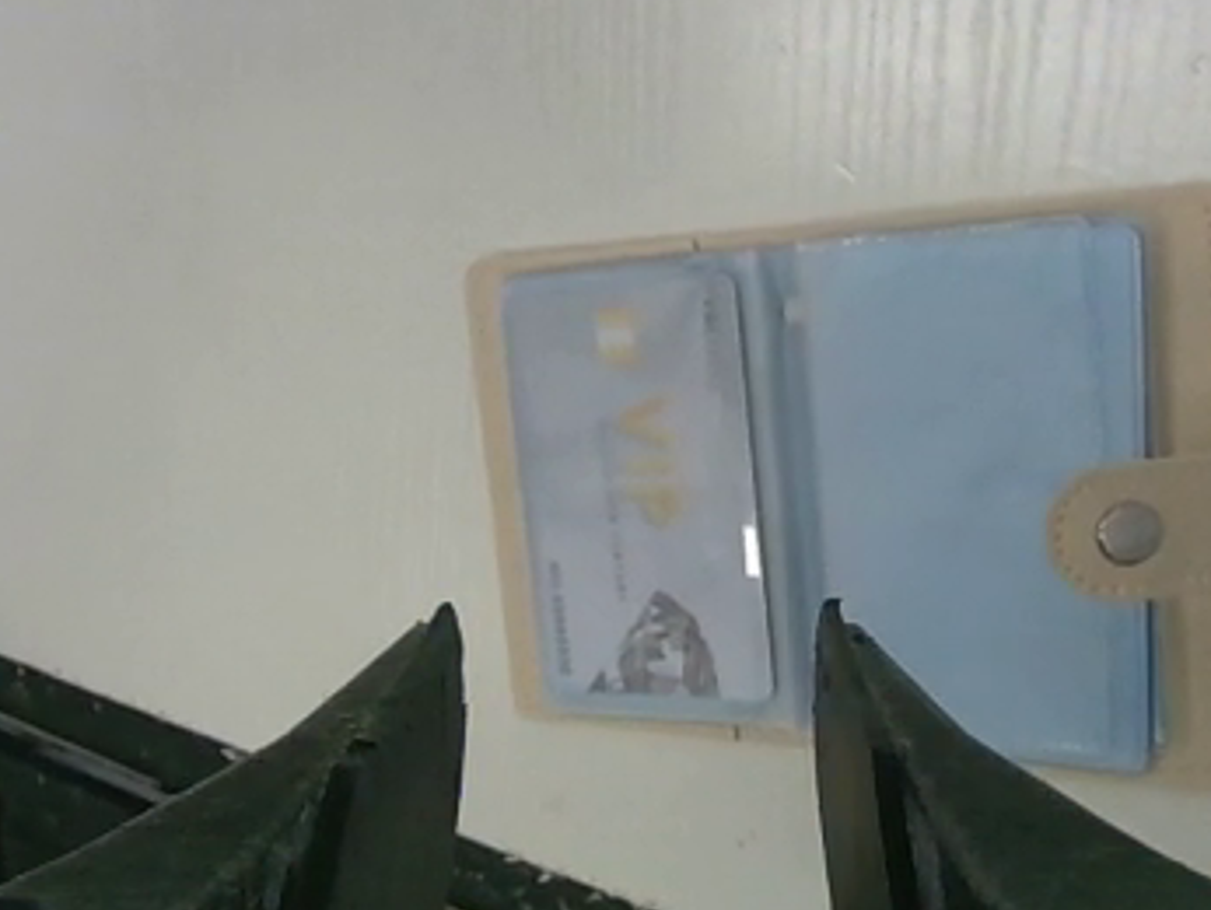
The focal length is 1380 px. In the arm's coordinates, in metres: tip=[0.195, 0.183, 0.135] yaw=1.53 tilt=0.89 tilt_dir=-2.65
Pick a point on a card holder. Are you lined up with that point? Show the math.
Card holder: pixel (957, 418)
Spot straight below the gripper: (996, 507)
Error right in the picture ~ -0.008 m
Error up in the picture ~ 0.016 m
Picture right, in the arm's axes = (cos(yaw), sin(yaw)) = (cos(1.53), sin(1.53)) = (0.041, 0.999)
Picture up, in the arm's axes = (-sin(yaw), cos(yaw)) = (-0.999, 0.041)
Move = error right * picture right + error up * picture up = -0.008 * (0.041, 0.999) + 0.016 * (-0.999, 0.041) = (-0.016, -0.007) m
Target = tip + move = (0.195, 0.183) + (-0.016, -0.007) = (0.179, 0.176) m
Length of the move = sqrt((-0.016)**2 + (-0.007)**2) = 0.017 m
Lined up (within 0.02 m)? 0.017 < 0.02, so yes
